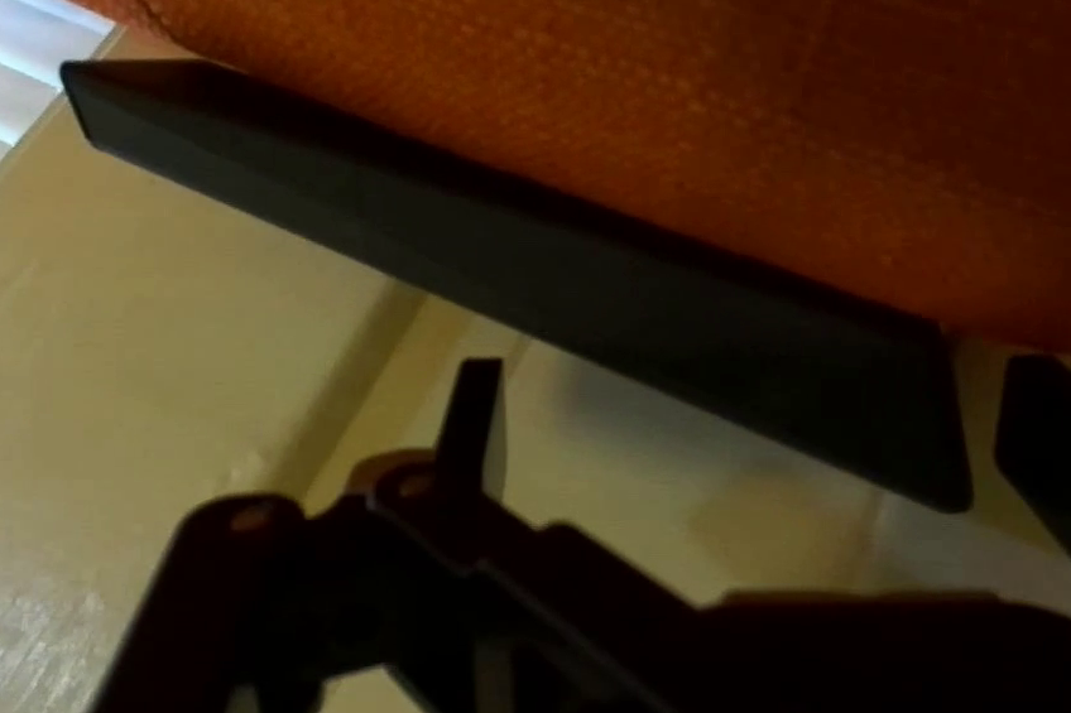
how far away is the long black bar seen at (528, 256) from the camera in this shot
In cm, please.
Around 16 cm
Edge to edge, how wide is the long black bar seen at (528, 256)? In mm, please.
Around 25 mm
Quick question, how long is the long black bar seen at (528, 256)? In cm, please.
Around 17 cm
